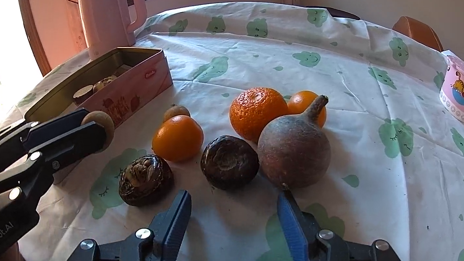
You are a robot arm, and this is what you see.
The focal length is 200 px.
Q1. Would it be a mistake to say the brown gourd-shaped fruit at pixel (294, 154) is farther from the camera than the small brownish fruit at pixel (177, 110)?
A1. yes

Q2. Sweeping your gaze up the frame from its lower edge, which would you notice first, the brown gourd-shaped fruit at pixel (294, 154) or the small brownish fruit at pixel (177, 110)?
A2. the brown gourd-shaped fruit

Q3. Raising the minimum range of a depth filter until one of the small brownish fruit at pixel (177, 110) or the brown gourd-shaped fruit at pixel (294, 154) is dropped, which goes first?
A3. the brown gourd-shaped fruit

